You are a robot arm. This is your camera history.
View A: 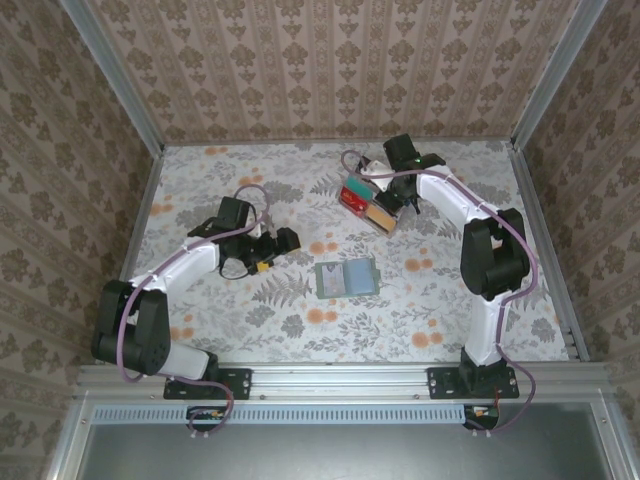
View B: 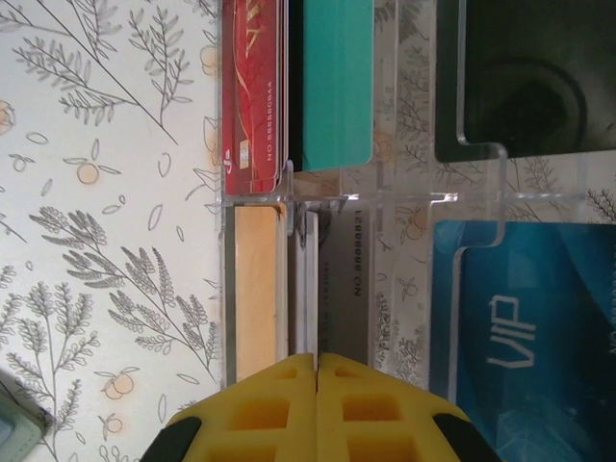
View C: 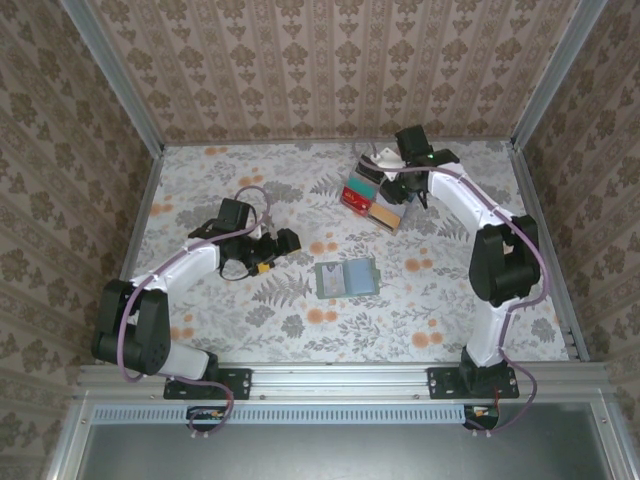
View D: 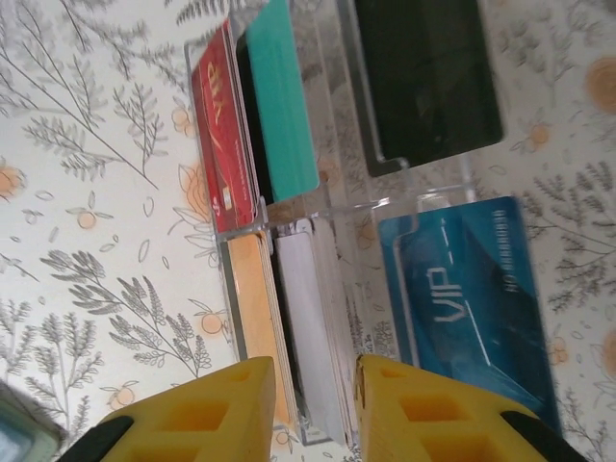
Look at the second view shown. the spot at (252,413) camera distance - 7.1 cm
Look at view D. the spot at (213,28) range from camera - 21.9 cm
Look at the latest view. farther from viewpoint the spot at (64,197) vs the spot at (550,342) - the spot at (550,342)
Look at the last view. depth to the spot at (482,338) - 12.7 cm
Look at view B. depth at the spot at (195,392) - 18.1 cm
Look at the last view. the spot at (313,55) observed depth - 22.6 cm
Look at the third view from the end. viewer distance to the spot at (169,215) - 17.5 cm
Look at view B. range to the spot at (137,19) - 16.8 cm
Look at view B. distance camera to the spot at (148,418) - 17.8 cm
